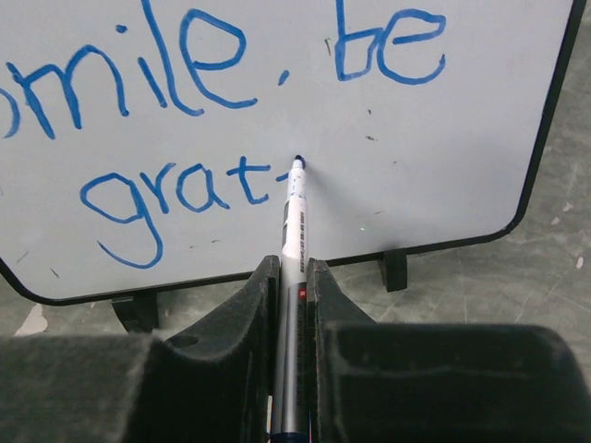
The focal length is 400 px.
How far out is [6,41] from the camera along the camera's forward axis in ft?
0.516

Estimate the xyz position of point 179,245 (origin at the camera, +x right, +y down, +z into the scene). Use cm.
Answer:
(-6.4, 1.3, 22.5)

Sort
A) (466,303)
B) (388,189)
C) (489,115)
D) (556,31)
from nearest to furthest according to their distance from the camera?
(556,31) → (489,115) → (388,189) → (466,303)

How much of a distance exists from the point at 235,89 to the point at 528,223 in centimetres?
21.9

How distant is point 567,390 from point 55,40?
0.624 ft

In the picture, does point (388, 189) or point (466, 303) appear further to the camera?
point (466, 303)

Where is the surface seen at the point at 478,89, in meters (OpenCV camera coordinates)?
(0.084, -0.060, 0.179)

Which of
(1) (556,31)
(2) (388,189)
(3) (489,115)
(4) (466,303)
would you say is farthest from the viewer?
(4) (466,303)

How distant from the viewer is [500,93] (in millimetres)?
181

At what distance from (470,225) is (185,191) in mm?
161

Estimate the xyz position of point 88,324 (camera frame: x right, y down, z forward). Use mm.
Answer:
(-134, 67, 264)

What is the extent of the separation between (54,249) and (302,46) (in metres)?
0.169

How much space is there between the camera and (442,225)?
22.9 centimetres

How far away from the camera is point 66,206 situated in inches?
8.07

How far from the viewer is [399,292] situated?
0.261m

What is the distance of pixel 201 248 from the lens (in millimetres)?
228

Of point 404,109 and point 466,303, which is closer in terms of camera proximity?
point 404,109

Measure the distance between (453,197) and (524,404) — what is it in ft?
0.653

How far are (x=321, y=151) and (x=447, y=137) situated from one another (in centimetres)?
6.2

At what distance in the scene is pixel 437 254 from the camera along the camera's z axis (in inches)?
10.49

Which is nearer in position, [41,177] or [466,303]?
[41,177]

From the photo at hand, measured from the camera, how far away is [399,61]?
0.169m

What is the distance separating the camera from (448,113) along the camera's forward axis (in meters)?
0.185
